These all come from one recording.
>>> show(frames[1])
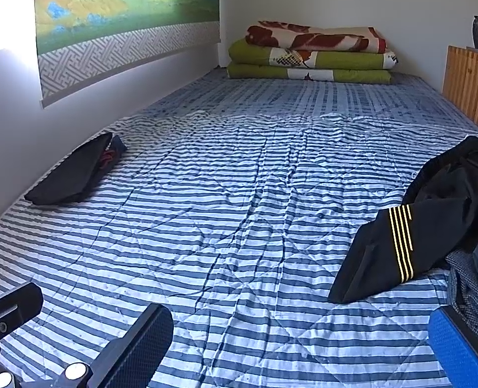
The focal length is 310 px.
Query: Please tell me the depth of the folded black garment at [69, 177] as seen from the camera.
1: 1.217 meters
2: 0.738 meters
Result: 2
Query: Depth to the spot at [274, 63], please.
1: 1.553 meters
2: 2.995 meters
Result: 1
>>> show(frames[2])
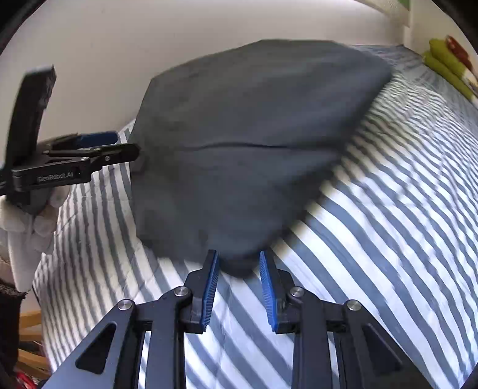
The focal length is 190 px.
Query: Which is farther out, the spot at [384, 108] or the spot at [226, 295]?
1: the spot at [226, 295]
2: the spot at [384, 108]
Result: 2
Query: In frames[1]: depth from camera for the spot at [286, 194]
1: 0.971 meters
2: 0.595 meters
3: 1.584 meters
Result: 2
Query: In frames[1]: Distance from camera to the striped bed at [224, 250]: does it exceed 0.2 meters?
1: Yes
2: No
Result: 1
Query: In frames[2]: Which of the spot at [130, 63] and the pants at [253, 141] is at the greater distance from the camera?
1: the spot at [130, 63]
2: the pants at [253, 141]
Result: 1
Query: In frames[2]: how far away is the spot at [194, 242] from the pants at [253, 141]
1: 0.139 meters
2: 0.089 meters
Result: 2
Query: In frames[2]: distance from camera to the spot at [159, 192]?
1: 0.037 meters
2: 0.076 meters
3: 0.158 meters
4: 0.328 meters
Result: 3
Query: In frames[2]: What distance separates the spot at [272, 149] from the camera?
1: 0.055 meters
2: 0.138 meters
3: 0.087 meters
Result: 2
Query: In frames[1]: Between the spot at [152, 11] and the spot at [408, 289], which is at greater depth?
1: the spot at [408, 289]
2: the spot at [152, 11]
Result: 2
